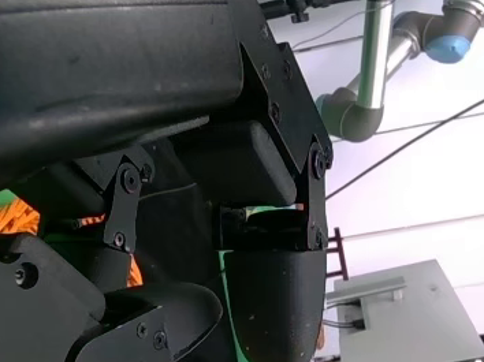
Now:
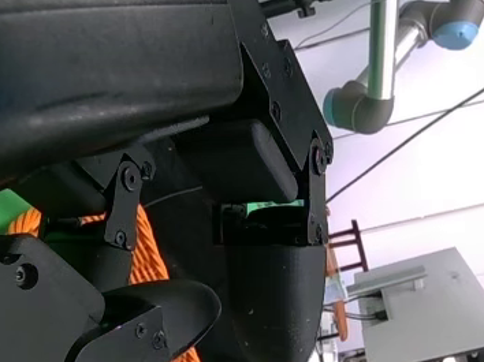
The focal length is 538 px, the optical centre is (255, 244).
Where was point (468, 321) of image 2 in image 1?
[444, 334]
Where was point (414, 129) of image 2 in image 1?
[404, 139]
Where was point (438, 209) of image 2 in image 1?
[421, 220]
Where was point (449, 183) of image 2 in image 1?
[433, 195]
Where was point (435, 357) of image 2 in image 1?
out of view
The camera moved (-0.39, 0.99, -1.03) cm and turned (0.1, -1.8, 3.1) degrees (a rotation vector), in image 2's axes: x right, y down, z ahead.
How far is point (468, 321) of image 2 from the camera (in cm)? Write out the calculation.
In image 1: (444, 334)
Lens distortion: small
Without the rotation = (444, 334) rotated by (-0.1, 1.8, -3.1) degrees = (468, 325)
Shift in y = 325 - 321 = 4 px, too small to triangulate
Depth ≈ 136.9 cm
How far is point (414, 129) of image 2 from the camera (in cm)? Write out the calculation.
In image 1: (404, 139)
Lens distortion: small
Without the rotation = (404, 139) rotated by (-0.1, 1.8, -3.1) degrees = (416, 131)
Shift in x = 416 - 414 = 2 px, too small to triangulate
Depth ≈ 208.4 cm
